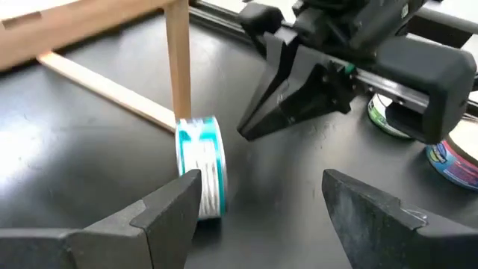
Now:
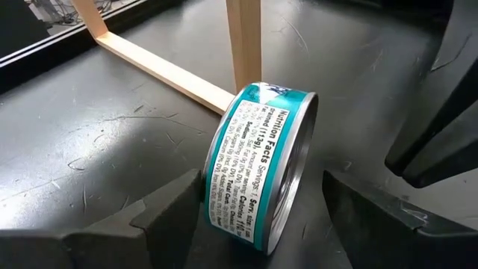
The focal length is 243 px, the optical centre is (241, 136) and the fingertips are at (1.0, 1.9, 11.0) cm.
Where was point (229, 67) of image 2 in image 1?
[167, 88]
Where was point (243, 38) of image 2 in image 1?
[179, 75]
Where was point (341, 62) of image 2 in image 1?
[249, 90]
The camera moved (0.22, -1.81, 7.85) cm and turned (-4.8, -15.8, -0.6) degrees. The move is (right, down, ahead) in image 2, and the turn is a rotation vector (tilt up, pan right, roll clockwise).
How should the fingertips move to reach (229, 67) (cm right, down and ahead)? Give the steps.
Match in image 1: (167, 88)
Lens distortion: small
With the camera's turn undone = (167, 88) rotated by (4.8, 15.8, 0.6) degrees = (236, 69)
Disparity in x = 236 − 229 = 7 px, too small to triangulate
Depth ≈ 25.6 cm
Right of the camera = (x − centre x) × depth ÷ focal length = (229 − 241) × 25.6 ÷ 243 = -1.3 cm
Down from the camera = (y − centre y) × depth ÷ focal length = (67 − 136) × 25.6 ÷ 243 = -7.3 cm
From the fingertips = (right, down, depth) − fingertips = (-1.3, -7.3, 25.6) − (1.0, 1.9, 11.0) = (-2.3, -9.2, 14.6) cm
Between the fingers? no
